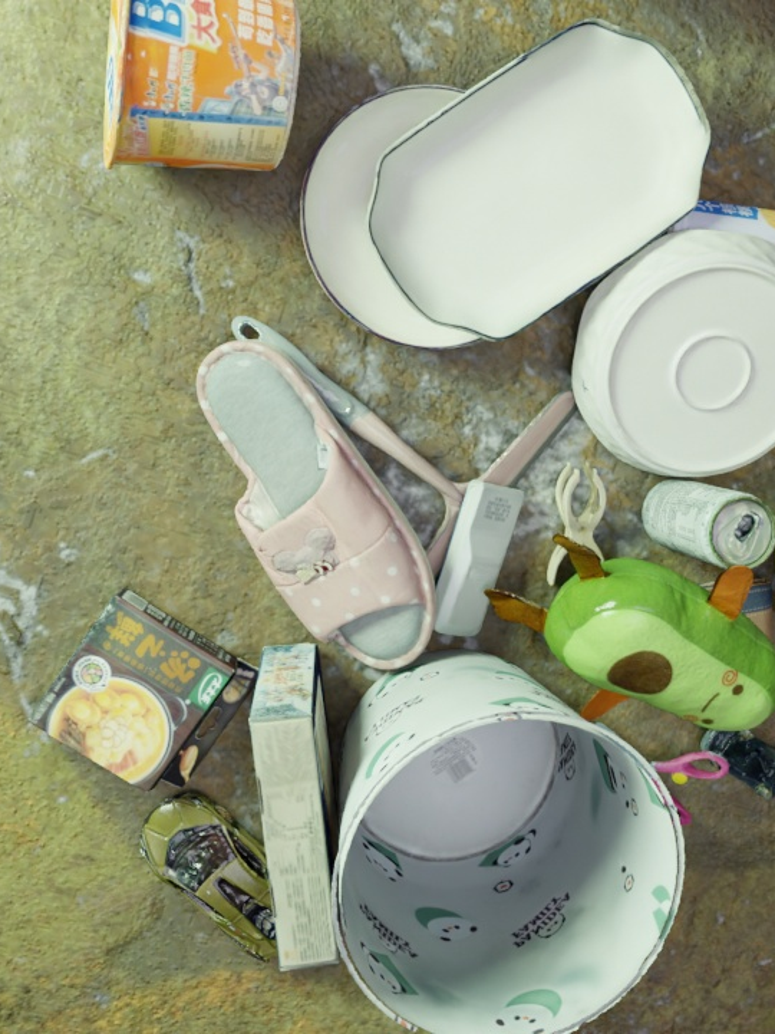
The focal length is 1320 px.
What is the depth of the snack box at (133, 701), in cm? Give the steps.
Opposite edges: (70, 656), (213, 745)
Actual span ≈ 12.6 cm
Span in the image = √((213 − 70)² + (745 − 656)²) = 168 px
Depth = focal length × actual span / span in the image = 1320 × 12.6 / 168 = 99.0 cm
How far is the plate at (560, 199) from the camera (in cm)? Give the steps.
Opposite edges: (393, 277), (688, 82)
Actual span ≈ 25.8 cm
Span in the image = √((688 − 393)² + (277 − 82)²) = 354 px
Depth = focal length × actual span / span in the image = 1320 × 25.8 / 354 = 96.2 cm
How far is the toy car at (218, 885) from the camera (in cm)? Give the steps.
Opposite edges: (141, 829), (276, 944)
Actual span ≈ 13.7 cm
Span in the image = √((276 − 141)² + (944 − 829)²) = 177 px
Depth = focal length × actual span / span in the image = 1320 × 13.7 / 177 = 102.2 cm
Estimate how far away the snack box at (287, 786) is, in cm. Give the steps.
Opposite edges: (277, 645), (316, 966)
Actual span ≈ 23.4 cm
Span in the image = √((316 − 277)² + (966 − 645)²) = 323 px
Depth = focal length × actual span / span in the image = 1320 × 23.4 / 323 = 95.6 cm
